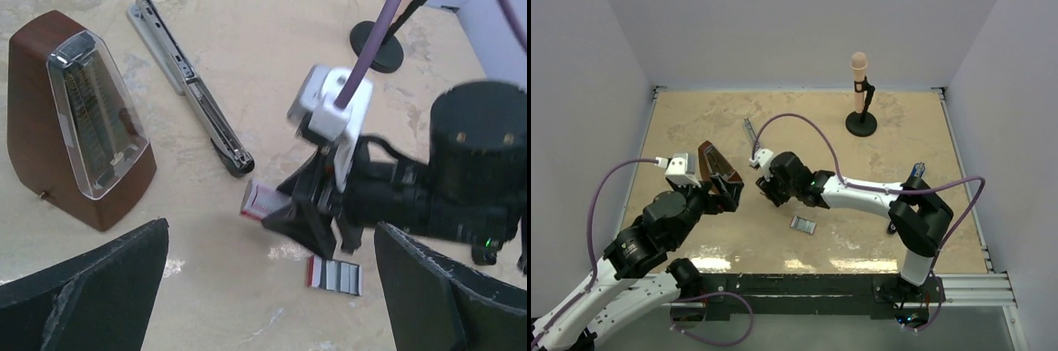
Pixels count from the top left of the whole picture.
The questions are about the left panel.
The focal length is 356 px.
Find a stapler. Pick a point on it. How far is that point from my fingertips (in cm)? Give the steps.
Where the fingertips would meet: pixel (271, 230), depth: about 14.8 cm
Stapler: pixel (189, 87), depth: about 44.4 cm
Forward = object depth - fingertip depth = 44.4 - 14.8 = 29.6 cm
Right of the fingertips: about -11.8 cm
Down from the fingertips: about -13.0 cm
Distance = sqrt(forward^2 + right^2 + down^2) = sqrt(29.6^2 + (-11.8)^2 + (-13.0)^2) = 34.4 cm
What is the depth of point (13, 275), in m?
0.315
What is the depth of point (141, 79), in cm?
44.8
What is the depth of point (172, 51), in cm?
45.6
